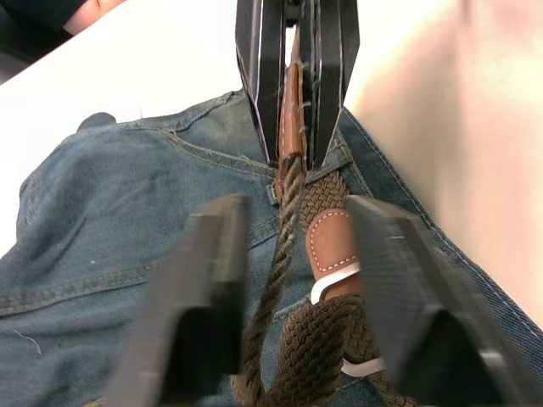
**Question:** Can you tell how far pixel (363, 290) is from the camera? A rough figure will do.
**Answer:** It's 8 centimeters away.

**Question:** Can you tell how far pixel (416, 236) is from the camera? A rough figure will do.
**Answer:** It's 7 centimeters away.

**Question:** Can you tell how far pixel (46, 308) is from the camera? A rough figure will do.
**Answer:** It's 21 centimeters away.

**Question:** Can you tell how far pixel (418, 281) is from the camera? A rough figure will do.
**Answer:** It's 6 centimeters away.

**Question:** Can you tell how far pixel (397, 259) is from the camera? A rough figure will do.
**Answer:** It's 7 centimeters away.

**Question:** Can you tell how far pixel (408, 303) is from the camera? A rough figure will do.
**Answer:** It's 6 centimeters away.

